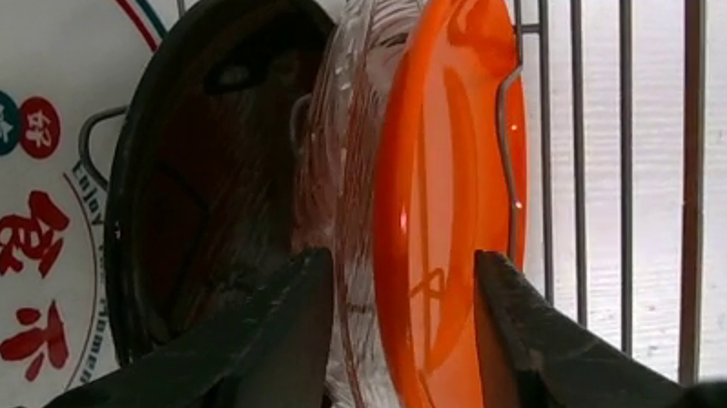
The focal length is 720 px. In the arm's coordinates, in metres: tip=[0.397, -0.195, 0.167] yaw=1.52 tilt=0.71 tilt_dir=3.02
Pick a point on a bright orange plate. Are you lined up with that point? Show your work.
Bright orange plate: at (443, 203)
Going straight down, the gripper lands at: (396, 249)
Error right in the image ≈ 0.013 m
Error up in the image ≈ 0.004 m
Image right, in the arm's axes = (cos(yaw), sin(yaw)) = (cos(1.52), sin(1.52)) = (0.051, 0.999)
Image up, in the arm's axes = (-sin(yaw), cos(yaw)) = (-0.999, 0.051)
Move = error right · image right + error up · image up = 0.013 · (0.051, 0.999) + 0.004 · (-0.999, 0.051) = (-0.003, 0.013) m
Target = tip + move = (0.397, -0.195) + (-0.003, 0.013) = (0.394, -0.182) m
Length of the move = √((-0.003)² + 0.013²) = 0.013 m
Lined up (within 0.02 m)? 0.013 < 0.02, so yes
